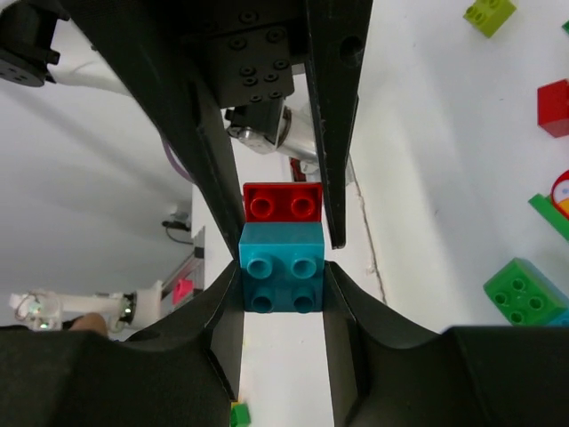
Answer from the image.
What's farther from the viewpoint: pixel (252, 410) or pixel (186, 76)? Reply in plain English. Farther: pixel (252, 410)
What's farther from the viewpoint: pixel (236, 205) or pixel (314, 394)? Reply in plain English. Farther: pixel (314, 394)
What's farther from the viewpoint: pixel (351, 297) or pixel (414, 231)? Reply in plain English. Farther: pixel (414, 231)
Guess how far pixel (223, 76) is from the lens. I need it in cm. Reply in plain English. 15.4 centimetres, roughly.
